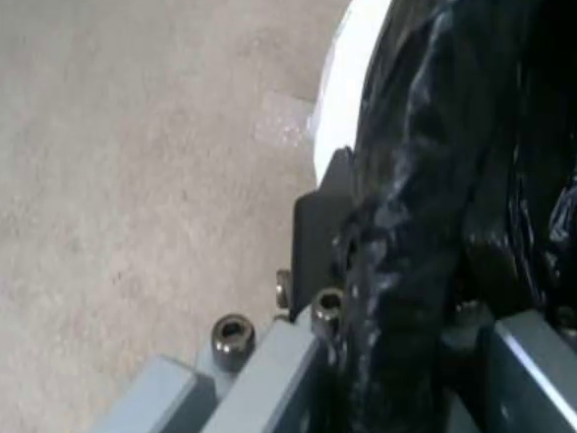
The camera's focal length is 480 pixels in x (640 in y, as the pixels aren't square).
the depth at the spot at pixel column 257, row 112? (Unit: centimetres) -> About 50.0 cm.
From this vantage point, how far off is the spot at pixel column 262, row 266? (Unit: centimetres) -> 45.5 cm.
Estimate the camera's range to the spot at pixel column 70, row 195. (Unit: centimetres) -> Depth: 50.7 cm.
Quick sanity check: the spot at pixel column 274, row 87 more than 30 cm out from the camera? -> yep
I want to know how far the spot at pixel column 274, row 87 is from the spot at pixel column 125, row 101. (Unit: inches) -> 6.6 in
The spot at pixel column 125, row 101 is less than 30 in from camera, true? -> yep
